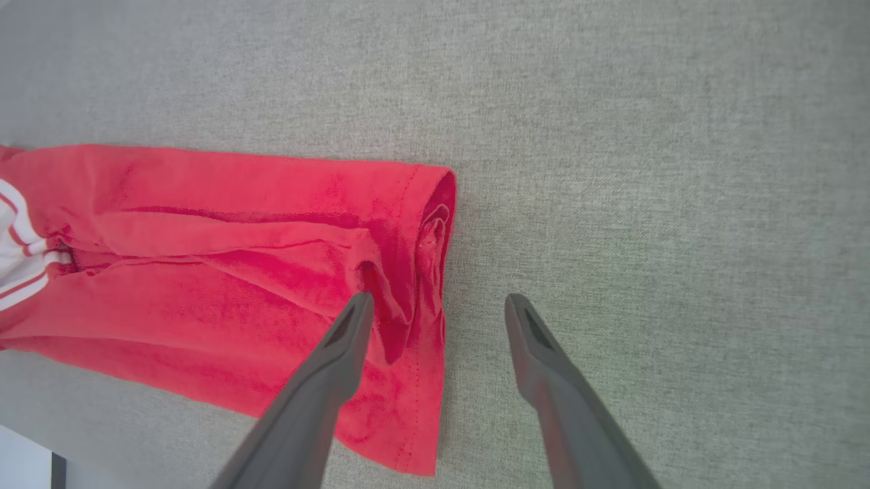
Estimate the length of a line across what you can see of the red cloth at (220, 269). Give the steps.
Real size ≈ 13.1 cm
Edge pixels: (212, 403), (228, 154)
Size in pixels = sqrt((228 - 212)^2 + (403 - 154)^2) = 250 px
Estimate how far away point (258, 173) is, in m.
0.162
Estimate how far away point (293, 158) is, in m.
0.168
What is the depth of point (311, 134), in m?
0.174
